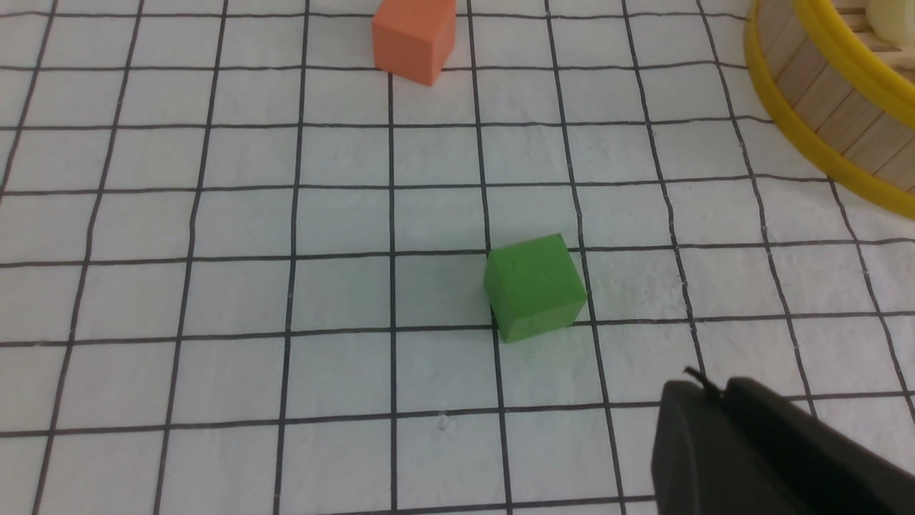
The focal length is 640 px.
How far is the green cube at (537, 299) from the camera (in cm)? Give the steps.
Actual size ≈ 4.5 cm
Opposite edges: (522, 242), (547, 332)
Size in pixels = √((547 - 522)² + (332 - 242)²) = 93 px
Depth = focal length · actual size / size in pixels = 640 · 4.5 / 93 = 31.0 cm
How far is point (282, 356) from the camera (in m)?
0.300
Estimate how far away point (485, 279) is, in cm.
31.1
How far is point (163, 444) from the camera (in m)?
0.279
